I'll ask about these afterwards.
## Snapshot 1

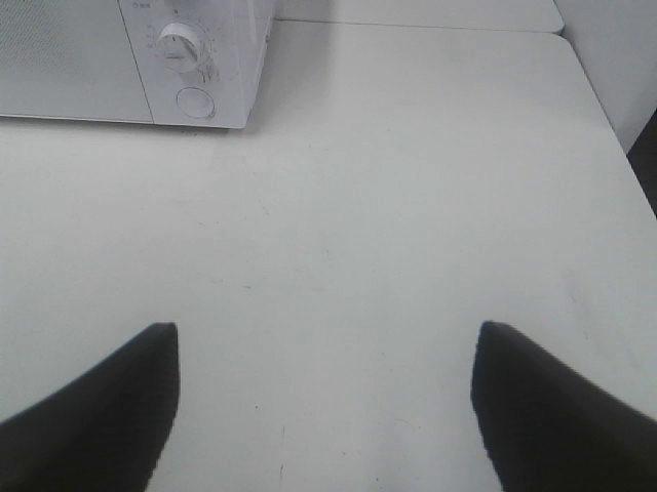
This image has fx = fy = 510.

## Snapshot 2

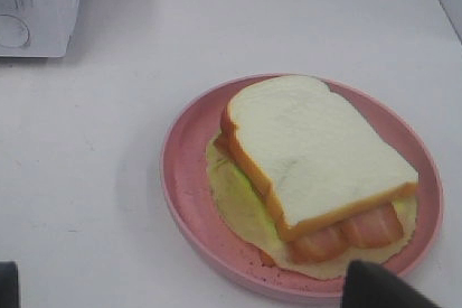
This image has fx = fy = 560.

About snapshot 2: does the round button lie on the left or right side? left
